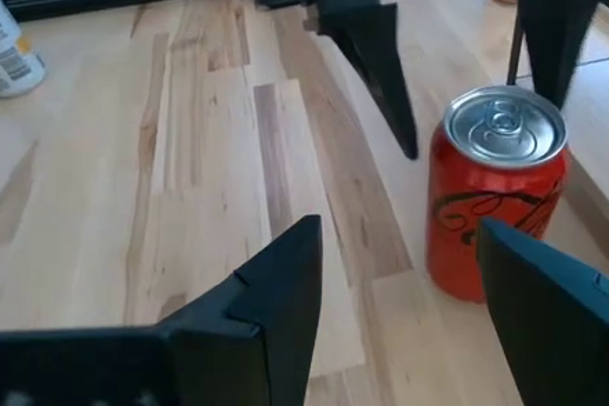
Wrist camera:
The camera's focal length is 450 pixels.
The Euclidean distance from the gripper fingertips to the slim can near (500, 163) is 9.8 cm.
